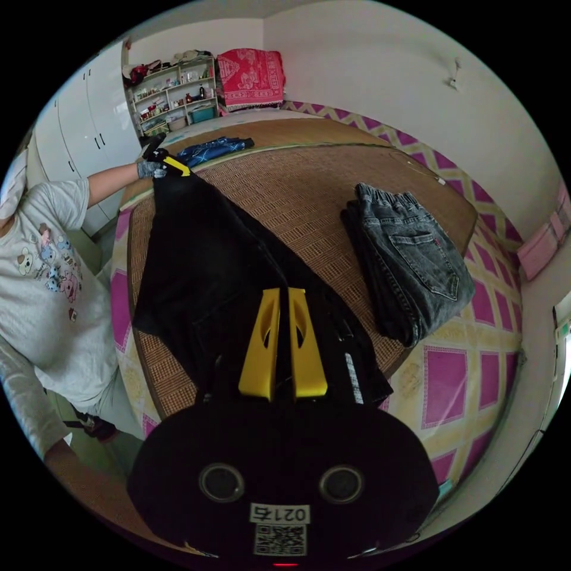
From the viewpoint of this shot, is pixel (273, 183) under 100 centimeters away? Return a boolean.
true

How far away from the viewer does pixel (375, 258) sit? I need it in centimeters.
~35 centimeters

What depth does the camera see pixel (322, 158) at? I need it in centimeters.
~74 centimeters

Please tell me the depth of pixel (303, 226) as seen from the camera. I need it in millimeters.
~469 millimeters

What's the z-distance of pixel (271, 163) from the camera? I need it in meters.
~0.67 meters

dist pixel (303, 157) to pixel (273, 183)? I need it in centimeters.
~34 centimeters

